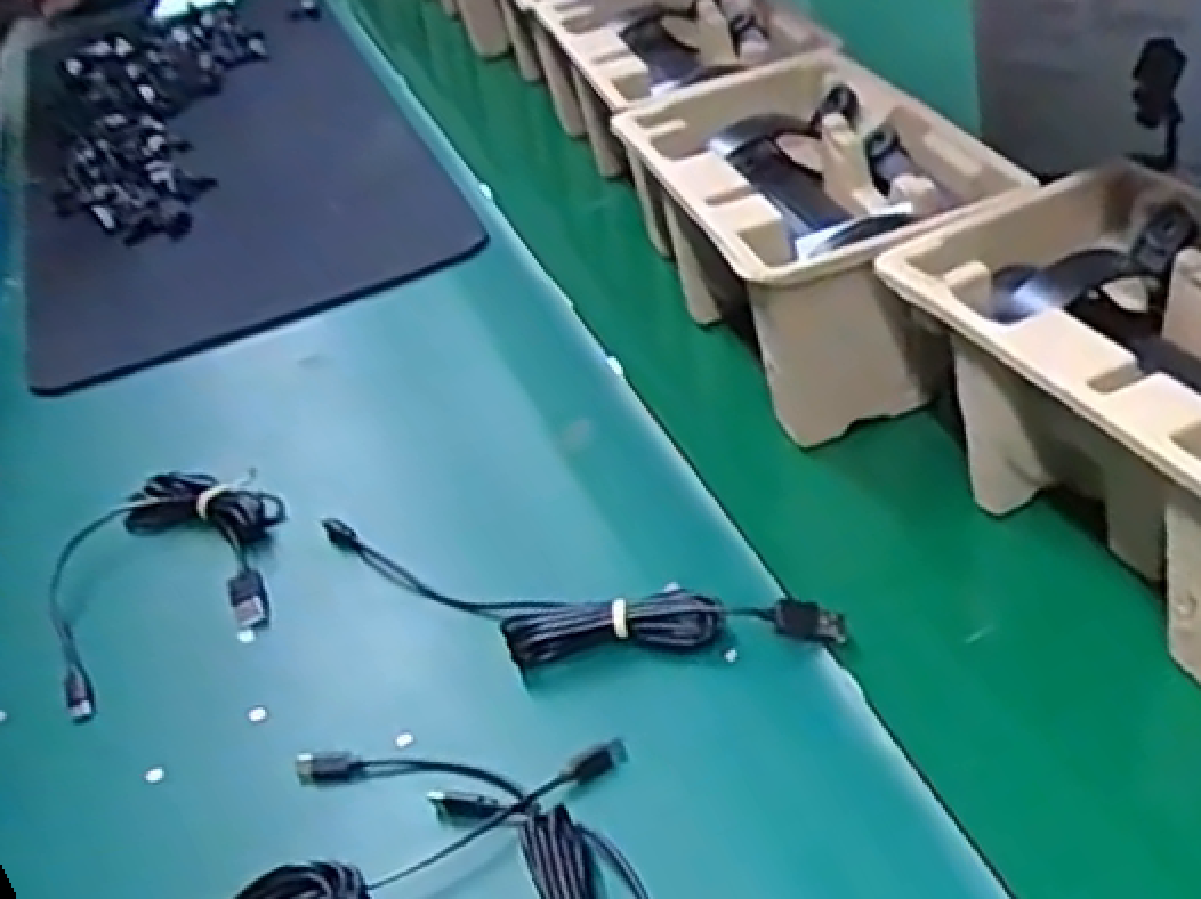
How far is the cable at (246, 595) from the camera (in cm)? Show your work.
Opposite edges: (53, 630), (286, 507)
Physical size ≈ 12.6 cm
Apparent size = √((286 - 53)² + (630 - 507)²) = 263 px
Focal length ≈ 1340 px
Distance = focal length · physical size / apparent size = 1340 · 12.6 / 263 = 64.2 cm
